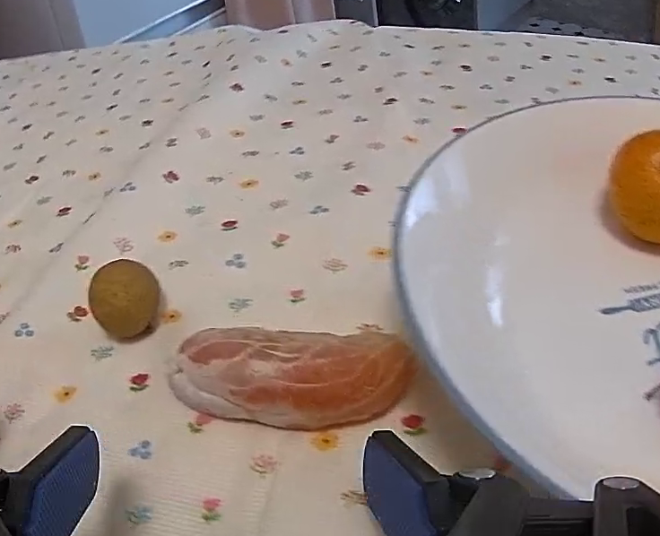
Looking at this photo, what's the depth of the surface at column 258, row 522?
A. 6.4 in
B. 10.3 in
A. 6.4 in
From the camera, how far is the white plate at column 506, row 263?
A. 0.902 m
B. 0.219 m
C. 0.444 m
B. 0.219 m
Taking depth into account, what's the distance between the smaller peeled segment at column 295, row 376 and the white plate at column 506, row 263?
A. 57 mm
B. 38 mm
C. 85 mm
C. 85 mm
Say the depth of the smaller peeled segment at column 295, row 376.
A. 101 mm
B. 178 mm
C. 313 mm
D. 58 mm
B. 178 mm
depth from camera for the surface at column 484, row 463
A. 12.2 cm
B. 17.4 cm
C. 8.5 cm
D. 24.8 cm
B. 17.4 cm
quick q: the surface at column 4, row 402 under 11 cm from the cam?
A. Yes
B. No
B. No
